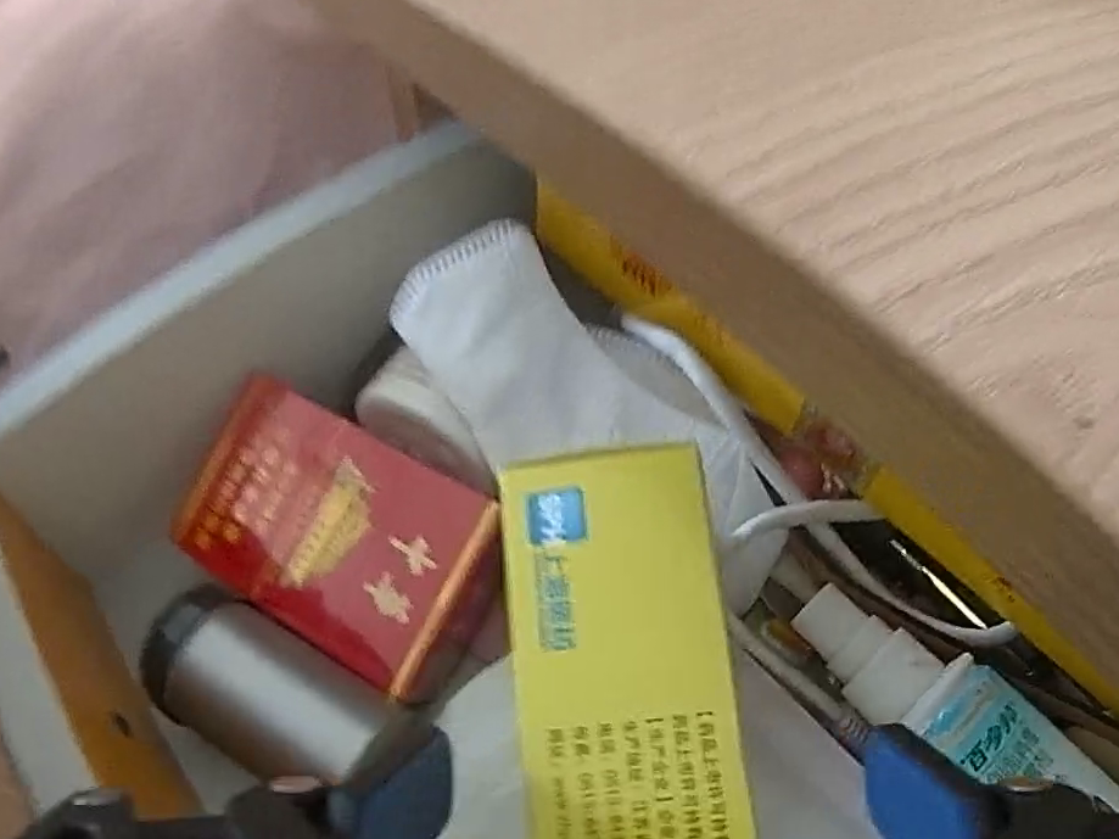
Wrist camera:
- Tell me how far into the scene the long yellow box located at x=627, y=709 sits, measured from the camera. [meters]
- 0.164 m
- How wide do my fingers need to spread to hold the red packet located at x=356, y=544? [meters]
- 0.052 m
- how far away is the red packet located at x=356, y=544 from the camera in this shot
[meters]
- 0.215 m
